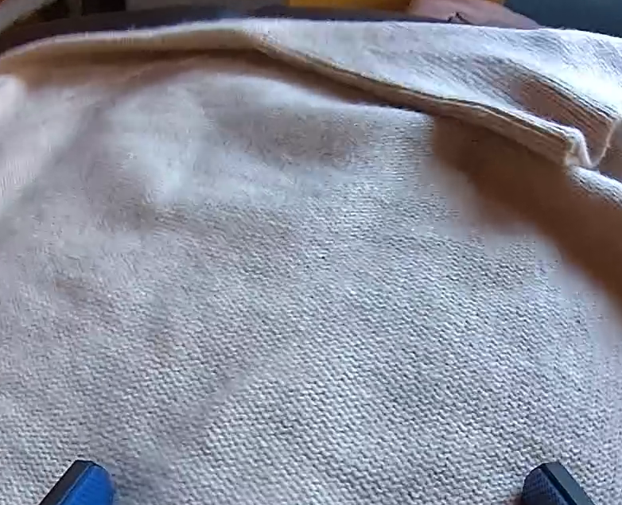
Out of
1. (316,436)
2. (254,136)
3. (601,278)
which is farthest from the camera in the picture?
(254,136)

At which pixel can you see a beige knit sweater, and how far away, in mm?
(319, 281), 141 mm

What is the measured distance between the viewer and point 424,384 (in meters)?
0.119

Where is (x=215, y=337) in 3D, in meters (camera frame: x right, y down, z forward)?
(-0.026, 0.023, 0.129)

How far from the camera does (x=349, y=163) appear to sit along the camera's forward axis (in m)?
0.175

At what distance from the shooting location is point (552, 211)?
15.7 centimetres

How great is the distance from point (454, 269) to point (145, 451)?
0.330ft

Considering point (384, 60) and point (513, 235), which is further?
point (384, 60)

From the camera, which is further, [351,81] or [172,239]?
[351,81]

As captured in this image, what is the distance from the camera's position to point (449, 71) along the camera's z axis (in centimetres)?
21.0

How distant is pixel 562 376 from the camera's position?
0.118 meters

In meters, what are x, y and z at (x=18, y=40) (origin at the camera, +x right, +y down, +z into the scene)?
(-0.282, -0.220, 0.390)

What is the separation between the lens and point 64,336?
5.17 inches

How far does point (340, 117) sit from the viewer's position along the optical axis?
0.622 feet

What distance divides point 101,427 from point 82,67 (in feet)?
0.756

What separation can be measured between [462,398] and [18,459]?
11.7 centimetres

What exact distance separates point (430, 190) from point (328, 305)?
6.0 cm

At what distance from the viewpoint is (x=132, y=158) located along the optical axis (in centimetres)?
18.9
